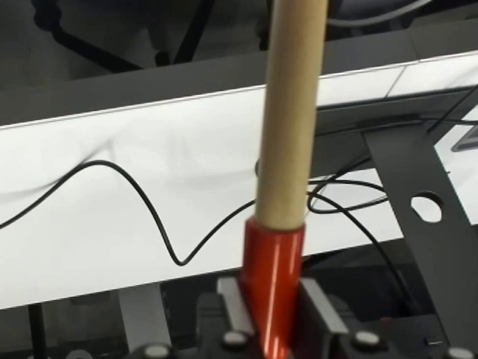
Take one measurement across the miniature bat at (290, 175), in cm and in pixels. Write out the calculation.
True span ≈ 1.4 cm
Endpoints: (257, 172), (308, 178)
Apparent span = √((308 - 257)² + (178 - 172)²) = 51 px
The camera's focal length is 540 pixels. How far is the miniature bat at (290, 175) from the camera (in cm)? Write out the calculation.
Distance = focal length × true span / apparent span = 540 × 1.4 / 51 = 14.8 cm
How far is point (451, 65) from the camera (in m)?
0.578
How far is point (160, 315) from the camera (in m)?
1.522
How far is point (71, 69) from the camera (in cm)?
157.0
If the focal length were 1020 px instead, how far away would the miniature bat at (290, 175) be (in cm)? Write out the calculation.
Distance = focal length × true span / apparent span = 1020 × 1.4 / 51 = 28.0 cm
